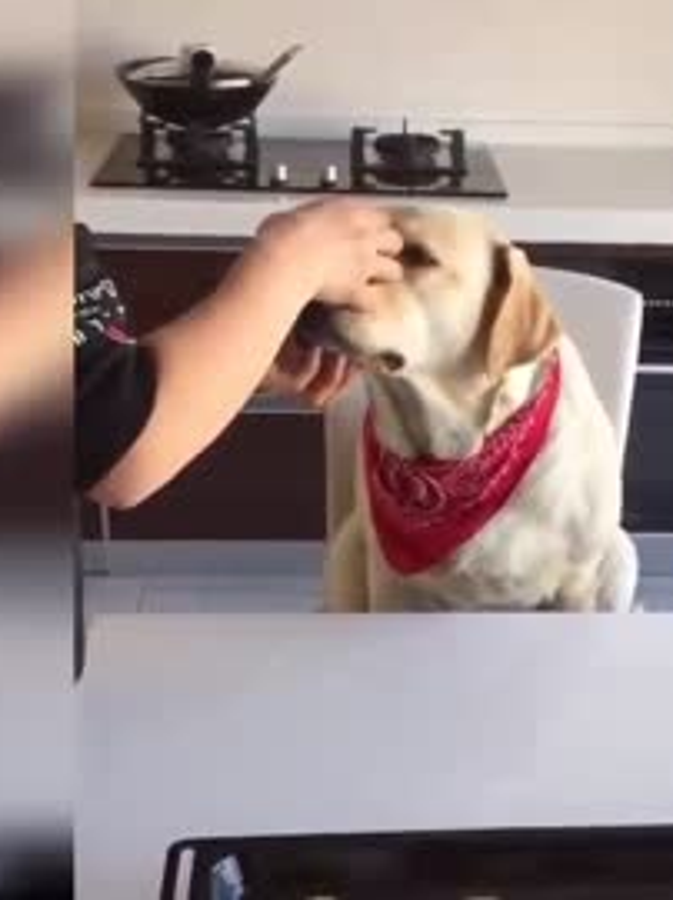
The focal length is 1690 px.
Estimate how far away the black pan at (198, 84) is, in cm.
194.6
